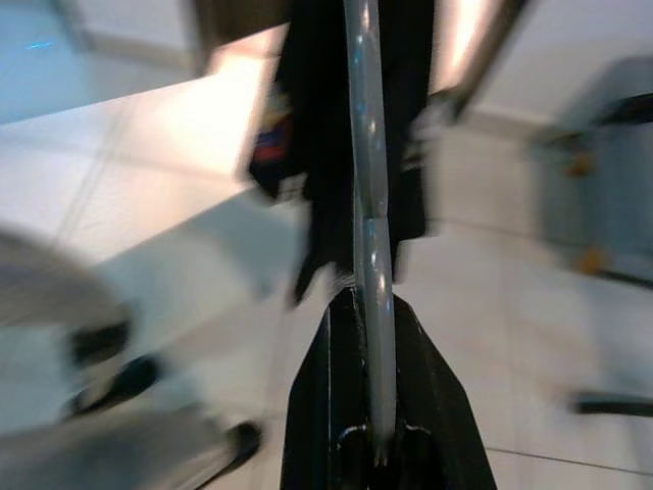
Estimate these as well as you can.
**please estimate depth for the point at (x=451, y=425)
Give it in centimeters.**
6.6

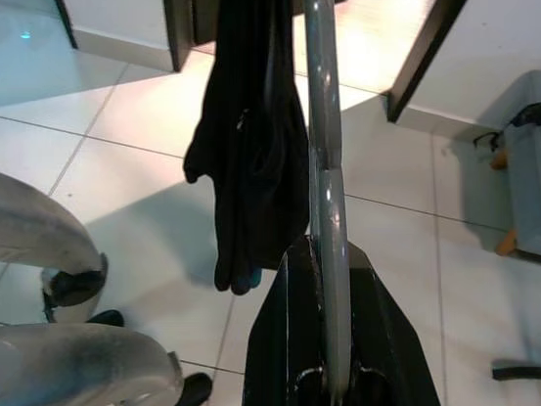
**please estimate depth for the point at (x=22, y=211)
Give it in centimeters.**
50.2

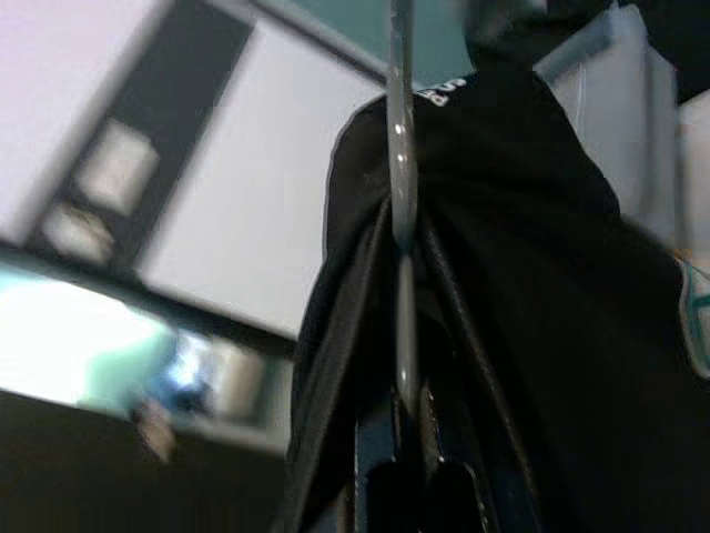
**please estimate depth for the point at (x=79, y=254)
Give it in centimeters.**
79.7

